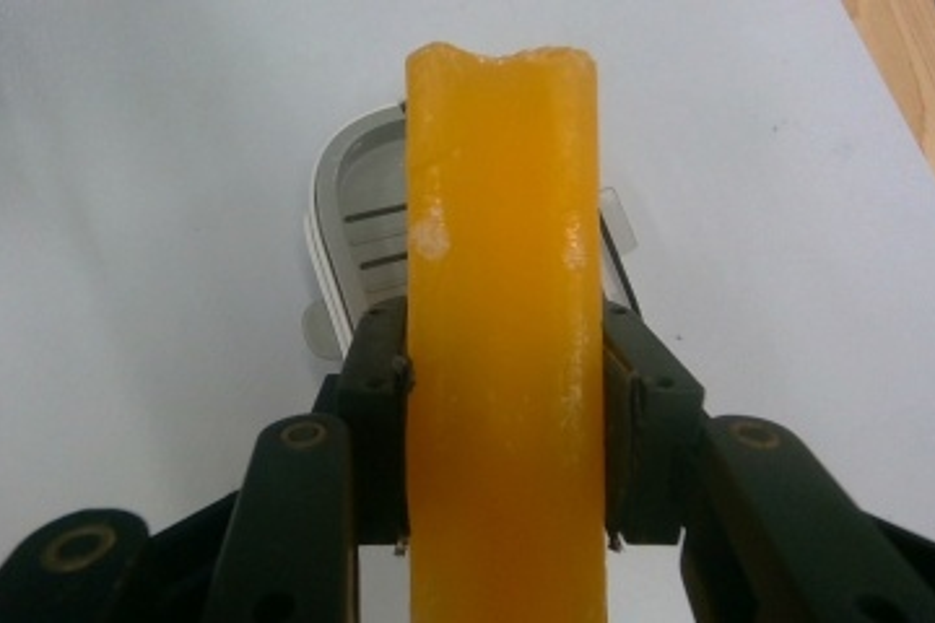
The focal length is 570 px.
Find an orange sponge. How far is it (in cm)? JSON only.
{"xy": [507, 297], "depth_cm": 8.2}
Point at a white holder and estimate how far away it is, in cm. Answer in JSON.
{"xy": [351, 240], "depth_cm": 17.1}
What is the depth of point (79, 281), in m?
0.216
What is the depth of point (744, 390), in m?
0.217
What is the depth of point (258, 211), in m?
0.221
